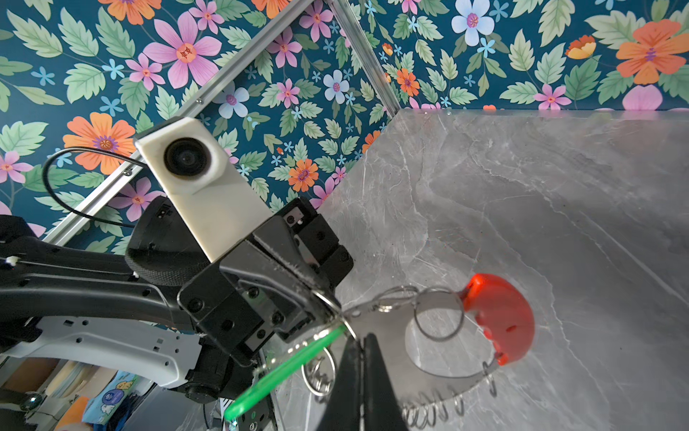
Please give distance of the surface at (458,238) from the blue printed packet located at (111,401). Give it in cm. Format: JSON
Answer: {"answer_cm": 94.5}
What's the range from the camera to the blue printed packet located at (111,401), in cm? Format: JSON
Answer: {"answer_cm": 62.7}
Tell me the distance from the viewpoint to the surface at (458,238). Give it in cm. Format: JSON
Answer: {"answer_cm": 42.2}
